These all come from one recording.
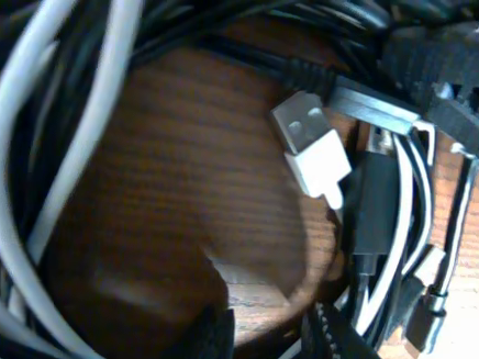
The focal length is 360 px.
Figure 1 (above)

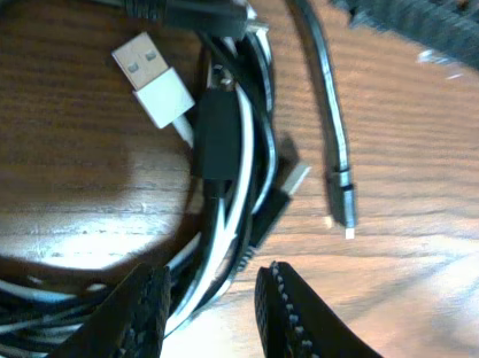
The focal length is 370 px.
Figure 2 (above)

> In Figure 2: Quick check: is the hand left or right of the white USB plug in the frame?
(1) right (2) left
(1)
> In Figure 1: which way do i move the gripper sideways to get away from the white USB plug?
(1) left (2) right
(1)
